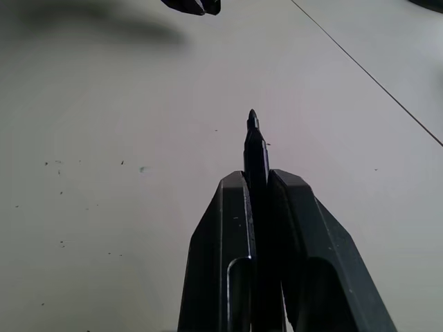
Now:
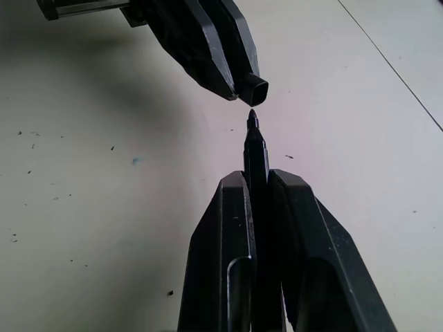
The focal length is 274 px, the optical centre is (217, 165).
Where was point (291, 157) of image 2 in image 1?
hidden
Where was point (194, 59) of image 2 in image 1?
moved
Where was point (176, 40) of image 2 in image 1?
moved
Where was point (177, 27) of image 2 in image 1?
moved
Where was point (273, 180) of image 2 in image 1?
on the gripper
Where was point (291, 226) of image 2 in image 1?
on the gripper
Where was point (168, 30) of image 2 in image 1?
moved
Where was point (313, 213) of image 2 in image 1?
on the gripper
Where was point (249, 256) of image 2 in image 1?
on the gripper
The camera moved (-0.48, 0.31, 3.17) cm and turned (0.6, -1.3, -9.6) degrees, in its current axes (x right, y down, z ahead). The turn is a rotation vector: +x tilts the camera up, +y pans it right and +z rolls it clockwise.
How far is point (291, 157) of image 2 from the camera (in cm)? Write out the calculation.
Same point in image 1: hidden, so can't triangulate
Depth by eye ≈ 15.4 cm
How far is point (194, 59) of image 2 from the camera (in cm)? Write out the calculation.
Same point in image 1: it moved, so can't triangulate
Depth by eye ≈ 12.0 cm
